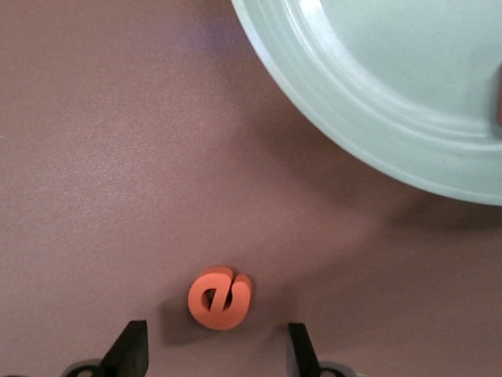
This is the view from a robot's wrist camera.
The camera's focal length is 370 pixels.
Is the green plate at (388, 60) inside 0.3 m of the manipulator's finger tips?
yes
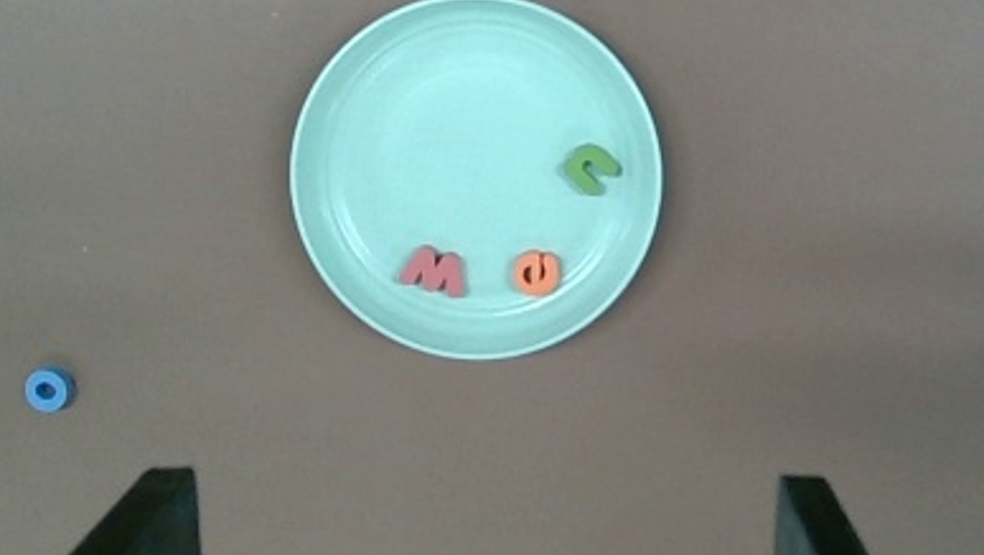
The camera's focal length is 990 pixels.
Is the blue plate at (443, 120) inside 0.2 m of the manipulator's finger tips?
no
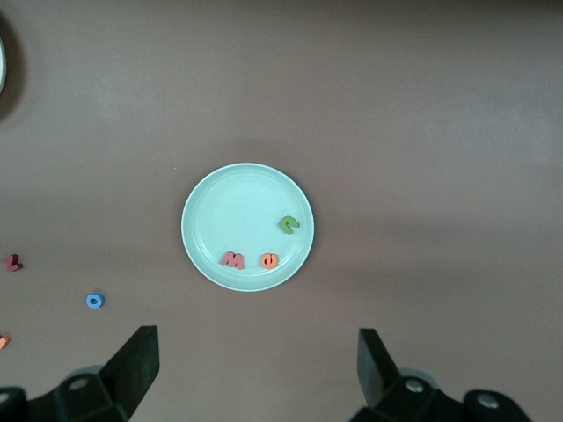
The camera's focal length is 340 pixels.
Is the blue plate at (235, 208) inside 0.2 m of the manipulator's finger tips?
no
